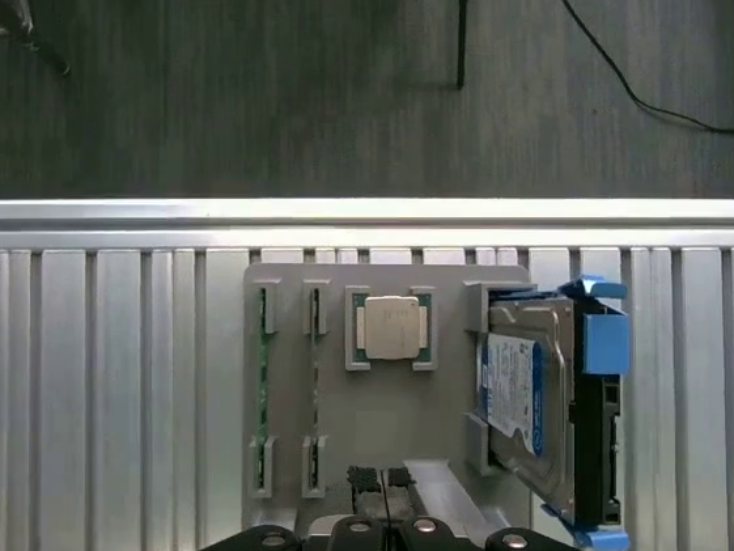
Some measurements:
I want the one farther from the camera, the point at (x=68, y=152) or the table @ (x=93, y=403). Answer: the point at (x=68, y=152)
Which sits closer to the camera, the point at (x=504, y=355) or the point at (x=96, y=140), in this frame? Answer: the point at (x=504, y=355)
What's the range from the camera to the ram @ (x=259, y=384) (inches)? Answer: roughly 13.7 in
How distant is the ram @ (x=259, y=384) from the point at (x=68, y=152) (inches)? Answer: roughly 43.5 in
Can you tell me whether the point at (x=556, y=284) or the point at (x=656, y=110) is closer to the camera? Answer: the point at (x=556, y=284)
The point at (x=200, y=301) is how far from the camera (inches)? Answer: roughly 14.8 in
